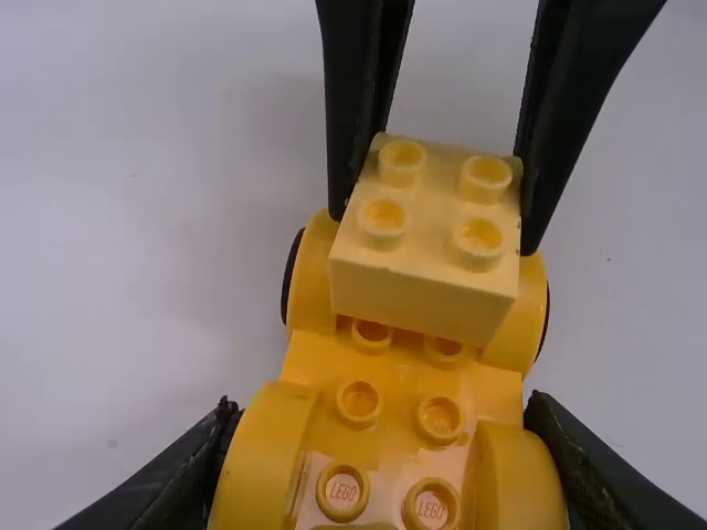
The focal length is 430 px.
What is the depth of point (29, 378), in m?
0.10
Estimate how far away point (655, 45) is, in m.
0.23
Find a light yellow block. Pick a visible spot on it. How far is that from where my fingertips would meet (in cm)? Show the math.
Where the fingertips would meet: pixel (365, 425), depth ≈ 9.5 cm
Light yellow block: pixel (430, 232), depth ≈ 8.0 cm
Ahead = object depth − fingertip depth = 8.0 − 9.5 = -1.5 cm
Right of the fingertips ≈ 1.2 cm
Down from the fingertips ≈ -4.1 cm
Straight-line distance = √(ahead² + right² + down²) = √((-1.5)² + 1.2² + (-4.1)²) = 4.5 cm
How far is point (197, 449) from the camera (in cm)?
7.5
